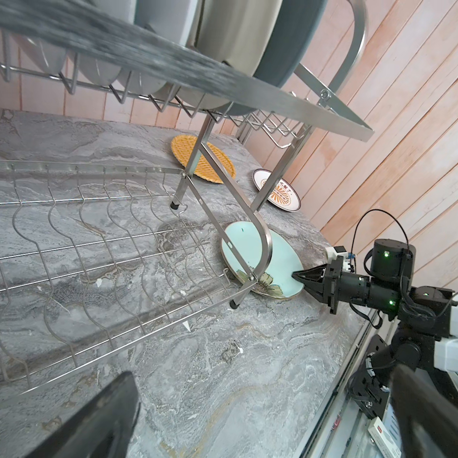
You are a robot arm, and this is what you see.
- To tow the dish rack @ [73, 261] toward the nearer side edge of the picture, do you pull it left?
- Yes
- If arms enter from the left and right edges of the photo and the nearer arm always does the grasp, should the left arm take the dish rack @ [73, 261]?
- Yes
